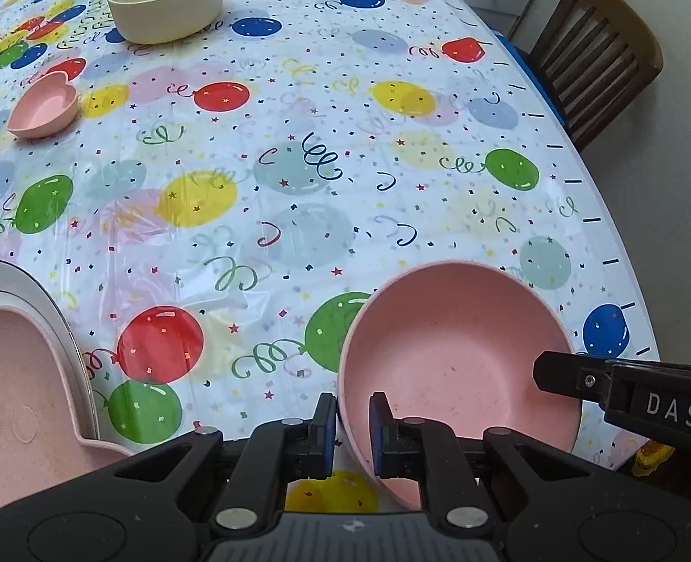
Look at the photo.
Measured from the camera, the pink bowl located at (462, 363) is 19 cm away.
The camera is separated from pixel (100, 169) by 22 cm.
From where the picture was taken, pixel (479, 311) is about 18 cm away.
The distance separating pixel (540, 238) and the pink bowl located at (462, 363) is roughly 13 cm.
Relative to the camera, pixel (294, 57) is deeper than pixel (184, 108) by 4 cm.
